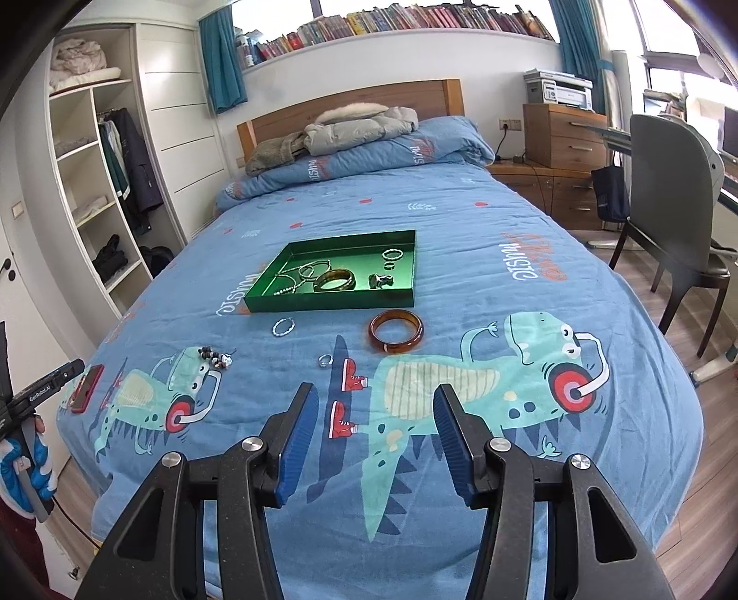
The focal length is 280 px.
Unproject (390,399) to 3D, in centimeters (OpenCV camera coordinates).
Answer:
(1.6, 9.6, 31.5)

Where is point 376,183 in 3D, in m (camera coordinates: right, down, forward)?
(0.002, -0.547, 1.101)

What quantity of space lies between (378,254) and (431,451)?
1.367 feet

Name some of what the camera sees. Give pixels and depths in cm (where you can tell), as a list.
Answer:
- amber bangle [395, 331]
- twisted hoop [282, 327]
- beaded bracelet [216, 359]
- silver ring [324, 360]
- shallow green tray [330, 303]: 44.7 cm

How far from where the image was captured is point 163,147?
1.114m

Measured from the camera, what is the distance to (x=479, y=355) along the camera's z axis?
0.333 metres

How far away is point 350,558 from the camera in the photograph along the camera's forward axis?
0.199 metres

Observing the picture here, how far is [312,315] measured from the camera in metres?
0.450

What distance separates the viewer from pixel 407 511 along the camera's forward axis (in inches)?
8.74

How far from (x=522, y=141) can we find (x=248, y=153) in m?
1.982

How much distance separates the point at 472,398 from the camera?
0.952 feet

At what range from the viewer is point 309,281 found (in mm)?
535

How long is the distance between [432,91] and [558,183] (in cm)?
98.8

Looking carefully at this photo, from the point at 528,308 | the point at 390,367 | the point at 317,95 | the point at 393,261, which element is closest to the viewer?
the point at 390,367

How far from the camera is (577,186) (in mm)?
1349

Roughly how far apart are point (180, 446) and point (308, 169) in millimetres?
1401

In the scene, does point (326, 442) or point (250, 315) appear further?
point (250, 315)

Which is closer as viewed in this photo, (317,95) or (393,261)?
(393,261)
